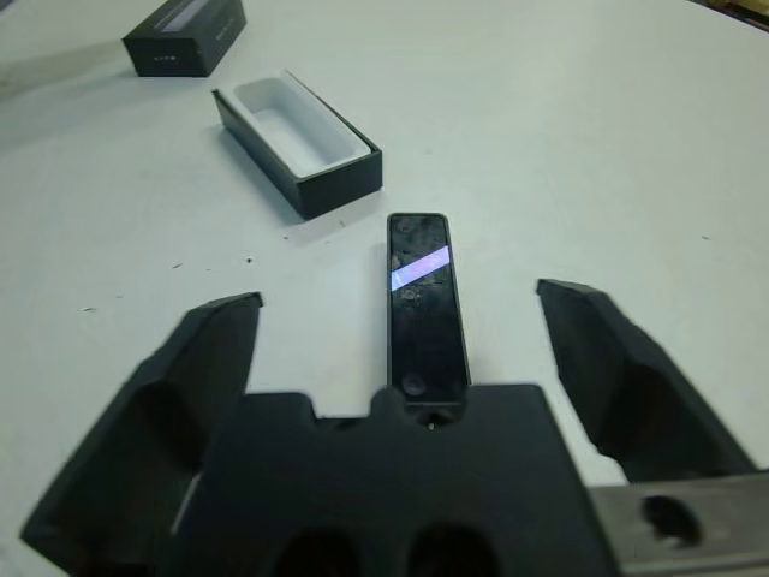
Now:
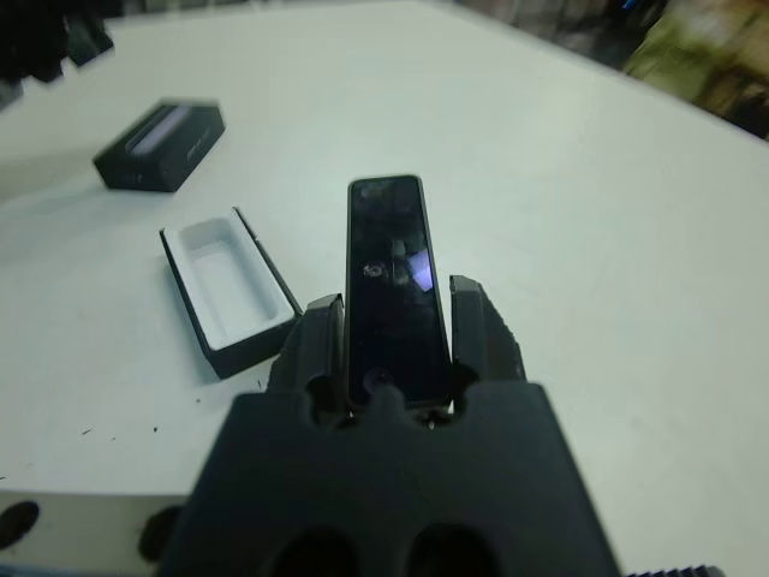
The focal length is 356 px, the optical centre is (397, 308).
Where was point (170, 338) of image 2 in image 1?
[240, 190]
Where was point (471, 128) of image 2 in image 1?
[500, 19]
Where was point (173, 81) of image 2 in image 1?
out of view
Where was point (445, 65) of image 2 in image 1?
out of view
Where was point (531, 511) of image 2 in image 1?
on the gripper
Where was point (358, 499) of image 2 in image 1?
on the gripper
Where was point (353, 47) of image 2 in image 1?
out of view
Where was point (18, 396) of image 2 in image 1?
[90, 242]
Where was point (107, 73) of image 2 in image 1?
out of view
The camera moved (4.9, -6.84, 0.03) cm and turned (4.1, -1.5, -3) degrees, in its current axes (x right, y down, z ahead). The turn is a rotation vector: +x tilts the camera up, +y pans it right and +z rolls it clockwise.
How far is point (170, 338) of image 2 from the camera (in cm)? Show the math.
In image 1: (240, 190)
Lens distortion: small
With the camera's turn undone = (240, 190) rotated by (-4.1, 1.5, 3) degrees = (260, 211)
Shift in y = 211 − 338 = -127 px
Pixels from centre = 211 − 308 = -97 px
Depth = (focal length × move down − pixels from centre × move ahead) / shift = (356 × (-6.84) − (-97) × 0.03) / (-127) = (-2435.04 − (-2.91)) / (-127) = -2432.13 / (-127) = 19.2 cm
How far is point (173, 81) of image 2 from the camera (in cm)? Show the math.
In image 1: out of view, so can't triangulate
Estimated depth ≈ 39.8 cm
